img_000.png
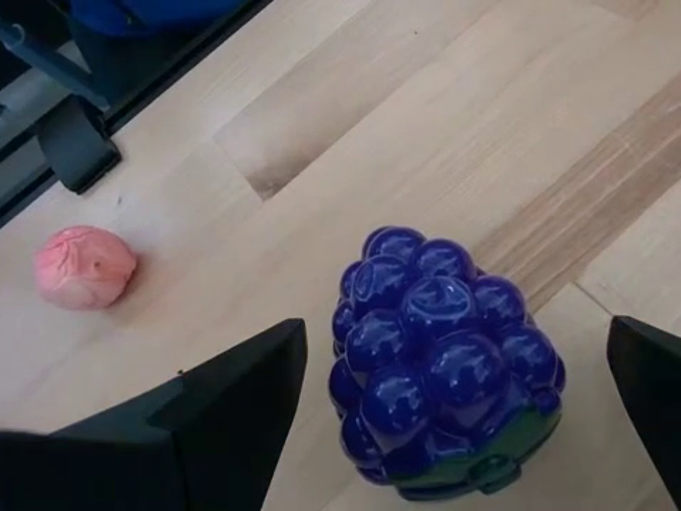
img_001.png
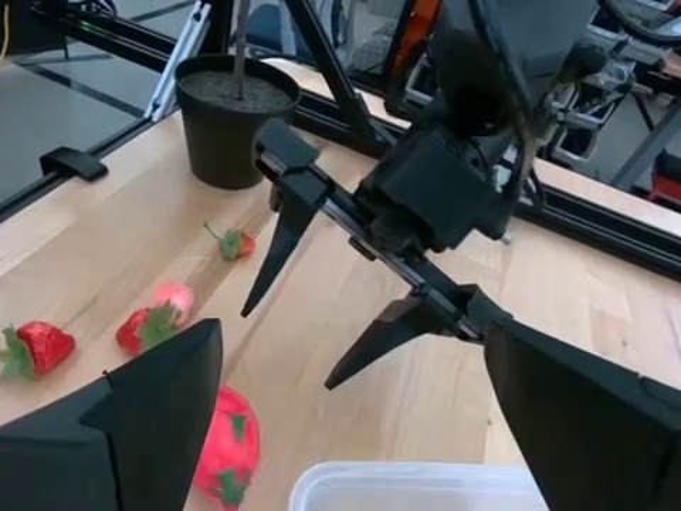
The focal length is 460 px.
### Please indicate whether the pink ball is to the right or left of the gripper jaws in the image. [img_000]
left

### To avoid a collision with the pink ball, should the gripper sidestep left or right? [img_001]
right

